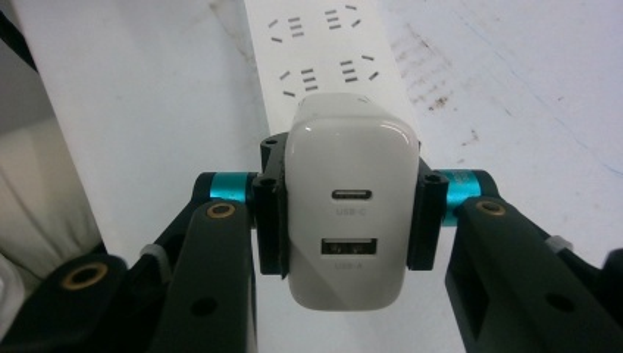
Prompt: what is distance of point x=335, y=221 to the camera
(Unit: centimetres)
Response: 8.7 centimetres

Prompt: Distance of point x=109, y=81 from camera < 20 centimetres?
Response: no

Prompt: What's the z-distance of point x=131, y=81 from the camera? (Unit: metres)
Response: 0.239 metres

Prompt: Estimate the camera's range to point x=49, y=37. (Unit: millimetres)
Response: 255 millimetres

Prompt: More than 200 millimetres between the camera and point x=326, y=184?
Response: no

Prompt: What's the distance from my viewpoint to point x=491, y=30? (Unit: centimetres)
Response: 24.1 centimetres

